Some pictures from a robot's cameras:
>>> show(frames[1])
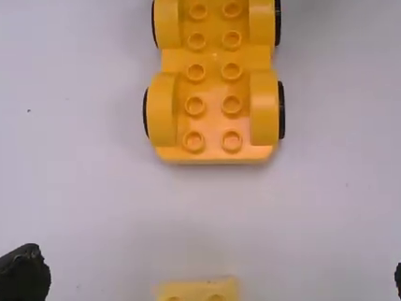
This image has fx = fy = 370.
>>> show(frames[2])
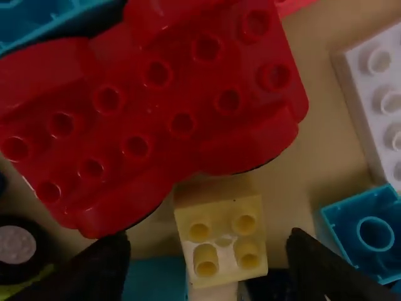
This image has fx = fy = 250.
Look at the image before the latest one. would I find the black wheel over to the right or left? Right
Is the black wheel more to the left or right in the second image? Left
